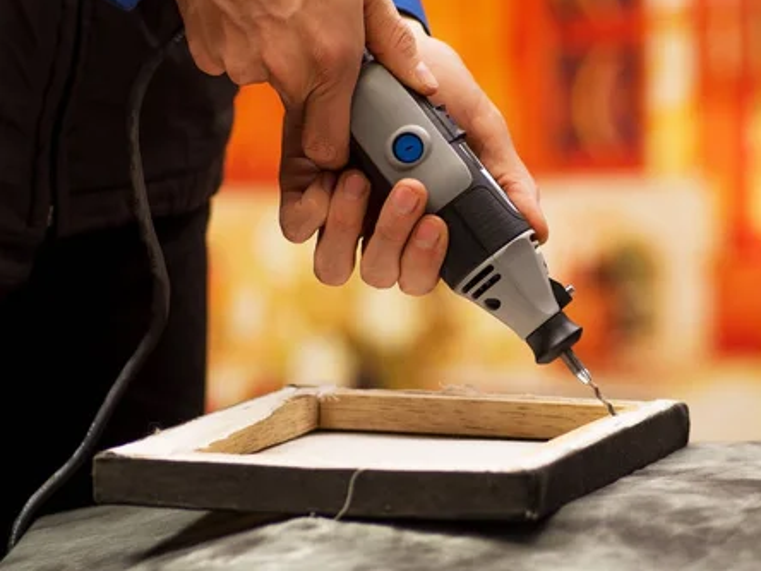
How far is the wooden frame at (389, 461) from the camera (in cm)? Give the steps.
Opposite edges: (121, 446), (648, 465)
Real span ~ 23.5 cm
Apparent span = sqrt((648 - 121)**2 + (465 - 446)**2) = 527 px
Focal length ~ 2380 px
Distance from the camera = focal length * real span / apparent span = 2380 * 23.5 / 527 = 106.1 cm
